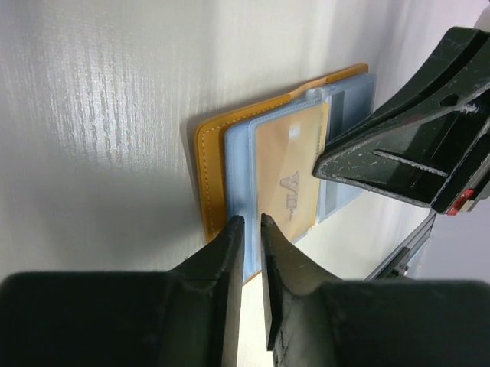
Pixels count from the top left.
Along the tool's pointing axis, how far past the tip is the gold card near 289,141? -> 1.5in.
Tell me which way, left or right, the TCP should go for the gold card near 289,141. -> For the gold card near 289,141, it's right.
